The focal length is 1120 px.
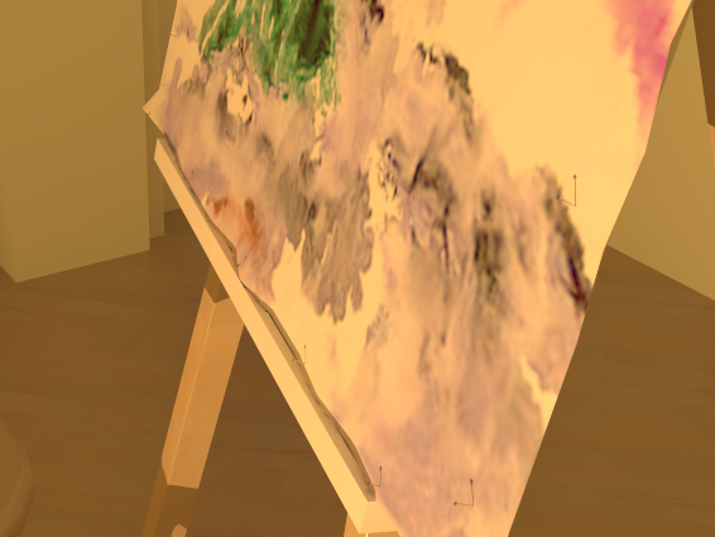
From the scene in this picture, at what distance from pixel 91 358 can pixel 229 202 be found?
1.24 meters

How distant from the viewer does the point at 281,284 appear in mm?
1106

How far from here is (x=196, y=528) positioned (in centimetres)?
195

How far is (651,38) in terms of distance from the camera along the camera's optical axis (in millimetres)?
611

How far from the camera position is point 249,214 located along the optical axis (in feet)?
3.97

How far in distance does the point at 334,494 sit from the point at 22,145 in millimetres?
1114

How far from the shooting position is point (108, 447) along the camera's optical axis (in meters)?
2.14

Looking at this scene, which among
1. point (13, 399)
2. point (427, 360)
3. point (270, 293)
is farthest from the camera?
point (13, 399)

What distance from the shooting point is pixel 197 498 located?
2.02 m

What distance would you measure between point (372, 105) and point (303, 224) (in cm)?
16

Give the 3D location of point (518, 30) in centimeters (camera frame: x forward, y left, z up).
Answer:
(75, -11, 16)

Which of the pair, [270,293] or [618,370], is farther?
[618,370]

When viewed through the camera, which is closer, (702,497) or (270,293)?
(270,293)

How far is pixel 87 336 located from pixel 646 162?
1.43 m

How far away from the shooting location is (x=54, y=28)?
2.49 m

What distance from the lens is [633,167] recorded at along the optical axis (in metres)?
0.63

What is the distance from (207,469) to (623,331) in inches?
41.3

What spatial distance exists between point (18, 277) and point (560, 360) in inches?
87.0

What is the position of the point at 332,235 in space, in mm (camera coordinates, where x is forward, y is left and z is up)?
(1003, 22, 30)

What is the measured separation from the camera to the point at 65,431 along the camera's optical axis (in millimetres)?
2178

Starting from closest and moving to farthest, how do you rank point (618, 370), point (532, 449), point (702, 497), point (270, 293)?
point (532, 449), point (270, 293), point (702, 497), point (618, 370)

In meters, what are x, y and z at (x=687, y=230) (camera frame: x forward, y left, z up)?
(2.77, -0.83, 0.09)

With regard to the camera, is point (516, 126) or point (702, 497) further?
point (702, 497)
